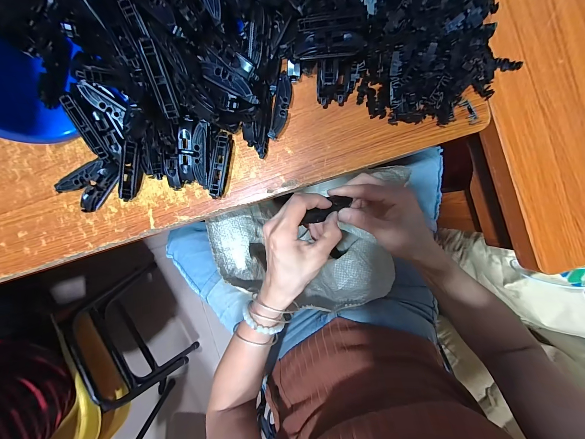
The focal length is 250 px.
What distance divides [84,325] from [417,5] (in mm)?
868

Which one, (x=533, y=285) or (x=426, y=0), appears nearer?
(x=426, y=0)

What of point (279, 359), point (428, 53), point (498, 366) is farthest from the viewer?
point (279, 359)

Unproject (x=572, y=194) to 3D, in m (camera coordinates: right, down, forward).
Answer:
(0.347, -0.031, 0.305)

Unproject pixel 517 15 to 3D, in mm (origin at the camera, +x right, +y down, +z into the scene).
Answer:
(274, -249, 300)

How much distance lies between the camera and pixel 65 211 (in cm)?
33.7

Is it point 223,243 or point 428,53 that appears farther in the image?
point 223,243

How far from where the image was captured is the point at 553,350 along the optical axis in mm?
610

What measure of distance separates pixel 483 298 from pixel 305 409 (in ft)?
0.81

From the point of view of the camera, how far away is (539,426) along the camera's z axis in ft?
0.80

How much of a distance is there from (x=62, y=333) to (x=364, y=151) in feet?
2.39

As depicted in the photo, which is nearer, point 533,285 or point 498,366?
point 498,366

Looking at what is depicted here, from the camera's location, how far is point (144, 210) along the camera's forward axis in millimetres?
331

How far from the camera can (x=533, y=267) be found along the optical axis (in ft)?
1.04

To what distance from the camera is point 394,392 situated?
28.4 cm

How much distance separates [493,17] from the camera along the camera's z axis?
0.981 feet

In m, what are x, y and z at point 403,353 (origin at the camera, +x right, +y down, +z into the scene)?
(0.142, 0.171, 0.314)

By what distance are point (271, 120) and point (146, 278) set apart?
89.3cm

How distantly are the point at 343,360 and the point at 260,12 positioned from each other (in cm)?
40.8

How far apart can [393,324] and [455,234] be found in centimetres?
35.5

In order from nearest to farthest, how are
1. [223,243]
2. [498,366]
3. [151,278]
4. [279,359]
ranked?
[498,366], [279,359], [223,243], [151,278]

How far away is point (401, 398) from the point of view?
11.02 inches

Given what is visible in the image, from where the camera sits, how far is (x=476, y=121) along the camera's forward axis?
30.1cm
